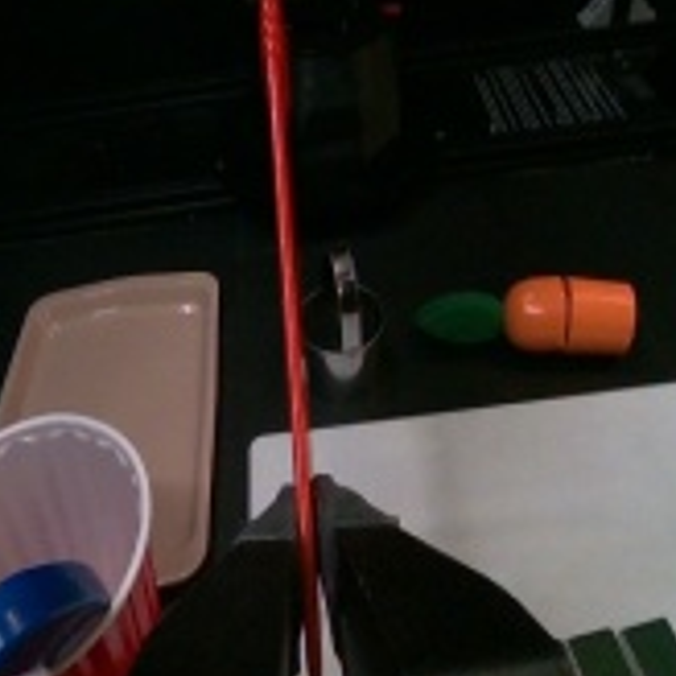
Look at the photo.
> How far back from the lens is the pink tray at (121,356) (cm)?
I'd estimate 44.0 cm.
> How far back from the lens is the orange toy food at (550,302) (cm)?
I'd estimate 41.4 cm.
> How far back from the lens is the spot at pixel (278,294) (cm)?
I'd estimate 48.3 cm.
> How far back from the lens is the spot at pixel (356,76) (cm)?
I'd estimate 56.2 cm.
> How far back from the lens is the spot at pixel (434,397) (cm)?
I'd estimate 41.3 cm.
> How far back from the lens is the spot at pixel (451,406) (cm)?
I'd estimate 40.8 cm.
